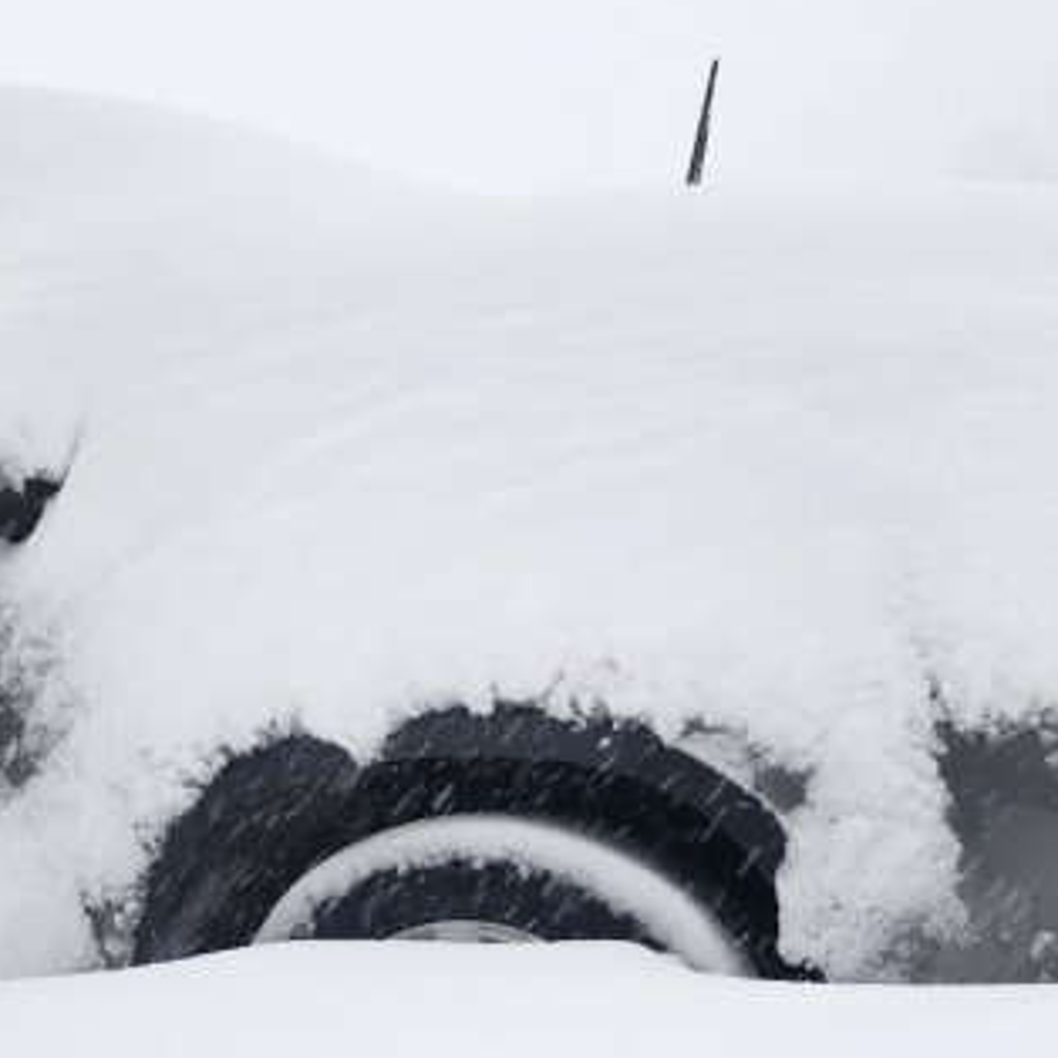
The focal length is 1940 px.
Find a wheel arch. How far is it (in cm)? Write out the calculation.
Position in the image: (459, 780)
Opposite edges: (163, 840), (763, 806)
Span in pixels = sqrt((763 - 163)^2 + (840 - 806)^2) = 601 px
Real span: about 75.9 cm
Distance from the camera = focal length * real span / span in pixels = 1940 * 75.9 / 601 = 245.0 cm
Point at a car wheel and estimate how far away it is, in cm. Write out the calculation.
Position in the image: (500, 894)
Opposite edges: (298, 881), (742, 945)
Span in pixels = sqrt((742 - 298)^2 + (945 - 881)^2) = 449 px
Real span: about 57.1 cm
Distance from the camera = focal length * real span / span in pixels = 1940 * 57.1 / 449 = 246.7 cm
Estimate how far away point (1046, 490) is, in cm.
236.5
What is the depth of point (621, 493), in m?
2.483
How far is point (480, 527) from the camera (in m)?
2.519
